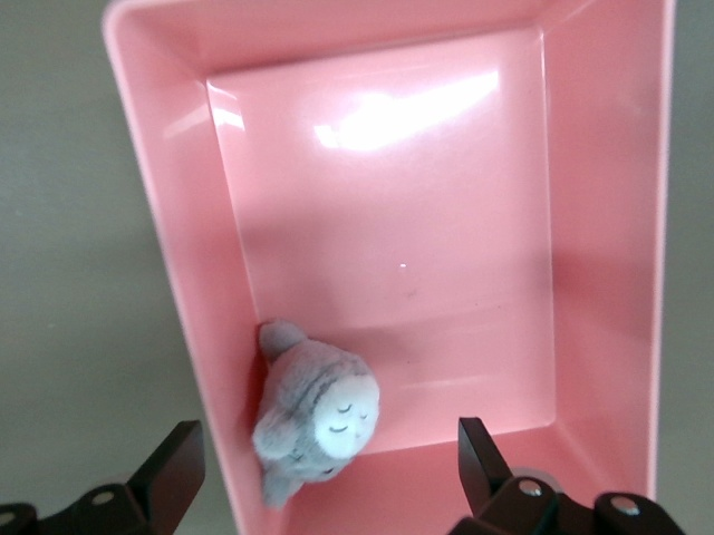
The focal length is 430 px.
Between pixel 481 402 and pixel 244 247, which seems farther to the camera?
pixel 481 402

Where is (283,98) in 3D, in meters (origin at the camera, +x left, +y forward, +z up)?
(0.049, 0.277, 0.110)

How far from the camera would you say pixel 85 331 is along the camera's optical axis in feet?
1.025

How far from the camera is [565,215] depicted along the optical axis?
0.928ft

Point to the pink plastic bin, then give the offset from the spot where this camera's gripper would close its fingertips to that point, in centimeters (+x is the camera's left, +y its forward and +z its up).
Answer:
[169, 201], offset (8.3, 4.8, 9.3)

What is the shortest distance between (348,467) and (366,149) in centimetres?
24.5

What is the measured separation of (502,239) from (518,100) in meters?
0.092

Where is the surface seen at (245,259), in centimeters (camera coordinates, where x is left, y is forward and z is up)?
(8.0, 30.5, 0.7)

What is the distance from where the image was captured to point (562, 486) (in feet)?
0.972

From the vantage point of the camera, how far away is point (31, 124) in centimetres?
27.5

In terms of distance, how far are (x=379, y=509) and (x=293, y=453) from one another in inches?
3.55

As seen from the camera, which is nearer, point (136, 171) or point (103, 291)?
point (136, 171)

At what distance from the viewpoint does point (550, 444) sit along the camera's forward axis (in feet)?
1.097

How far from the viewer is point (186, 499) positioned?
0.134 m

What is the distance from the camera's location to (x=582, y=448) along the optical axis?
1.009 ft

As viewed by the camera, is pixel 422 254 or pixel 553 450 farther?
pixel 553 450

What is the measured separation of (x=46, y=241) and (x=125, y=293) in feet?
0.204

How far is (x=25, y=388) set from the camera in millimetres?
322
